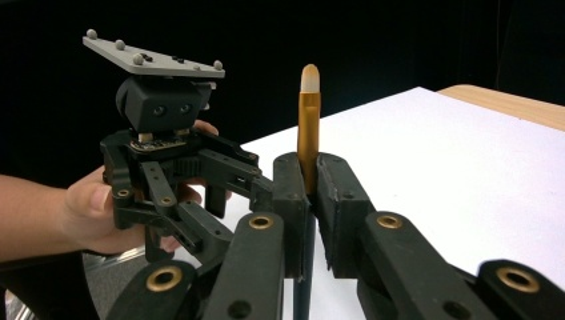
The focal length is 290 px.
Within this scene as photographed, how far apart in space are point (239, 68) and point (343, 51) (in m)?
0.495

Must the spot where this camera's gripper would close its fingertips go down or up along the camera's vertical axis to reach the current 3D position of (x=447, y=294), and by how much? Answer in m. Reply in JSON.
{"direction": "down", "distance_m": 0.016}

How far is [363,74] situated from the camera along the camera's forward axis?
1.394m

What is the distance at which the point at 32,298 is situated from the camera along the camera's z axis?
0.397 meters

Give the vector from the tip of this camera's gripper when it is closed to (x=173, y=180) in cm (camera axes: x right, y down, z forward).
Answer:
(-8.6, 0.9, 9.4)

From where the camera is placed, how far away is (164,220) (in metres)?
0.149

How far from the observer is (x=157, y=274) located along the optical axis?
5.9 cm

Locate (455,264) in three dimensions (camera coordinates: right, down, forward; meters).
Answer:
(0.138, 0.084, 0.229)

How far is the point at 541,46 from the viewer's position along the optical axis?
118.7cm

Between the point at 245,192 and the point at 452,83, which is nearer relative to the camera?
the point at 245,192

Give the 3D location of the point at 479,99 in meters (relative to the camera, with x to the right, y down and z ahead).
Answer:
(0.348, -0.106, 0.508)

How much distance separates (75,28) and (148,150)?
0.840 m

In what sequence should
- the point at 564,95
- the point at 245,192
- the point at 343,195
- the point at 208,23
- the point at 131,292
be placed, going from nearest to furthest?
the point at 131,292 < the point at 343,195 < the point at 245,192 < the point at 208,23 < the point at 564,95

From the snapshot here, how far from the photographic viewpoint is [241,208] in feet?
1.166

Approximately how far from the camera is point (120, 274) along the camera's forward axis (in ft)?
4.244

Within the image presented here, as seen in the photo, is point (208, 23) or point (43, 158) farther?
point (208, 23)

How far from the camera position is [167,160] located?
0.201 metres

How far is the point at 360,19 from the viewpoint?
4.200 feet

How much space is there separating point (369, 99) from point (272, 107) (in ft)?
1.754

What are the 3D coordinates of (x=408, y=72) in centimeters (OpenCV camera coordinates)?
(65.9, -45.3, 150.4)

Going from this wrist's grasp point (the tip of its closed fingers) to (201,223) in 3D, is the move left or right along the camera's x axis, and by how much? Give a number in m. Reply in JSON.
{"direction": "left", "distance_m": 0.046}

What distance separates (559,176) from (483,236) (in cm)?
12.0

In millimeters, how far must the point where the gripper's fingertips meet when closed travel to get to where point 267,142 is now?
392

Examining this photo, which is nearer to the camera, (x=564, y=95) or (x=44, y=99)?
(x=44, y=99)

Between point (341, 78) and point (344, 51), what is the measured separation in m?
0.118

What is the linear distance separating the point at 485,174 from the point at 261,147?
1.017 feet

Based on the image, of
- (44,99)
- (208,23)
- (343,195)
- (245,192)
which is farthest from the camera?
(208,23)
